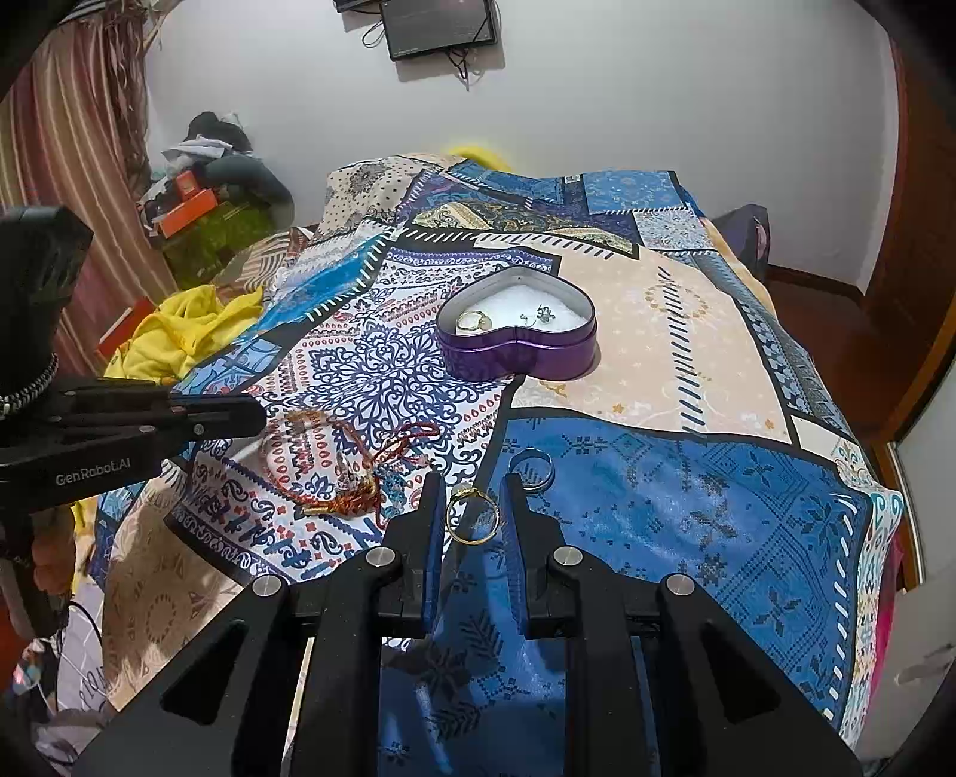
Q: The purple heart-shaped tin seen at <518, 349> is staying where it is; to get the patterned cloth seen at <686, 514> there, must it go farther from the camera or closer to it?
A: farther
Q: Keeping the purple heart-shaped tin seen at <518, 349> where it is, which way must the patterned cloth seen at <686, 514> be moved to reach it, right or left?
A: left
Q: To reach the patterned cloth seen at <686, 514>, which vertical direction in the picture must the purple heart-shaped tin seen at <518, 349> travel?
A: down
